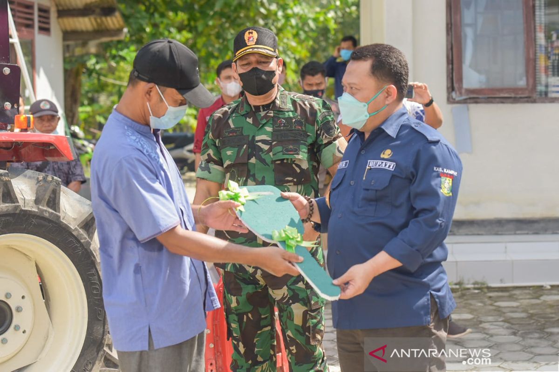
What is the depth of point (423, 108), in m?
4.781
